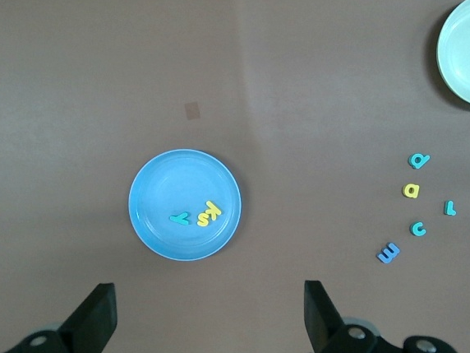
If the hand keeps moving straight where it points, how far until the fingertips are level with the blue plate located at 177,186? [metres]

0.411 metres

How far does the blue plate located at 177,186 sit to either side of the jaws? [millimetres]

left 89 millimetres

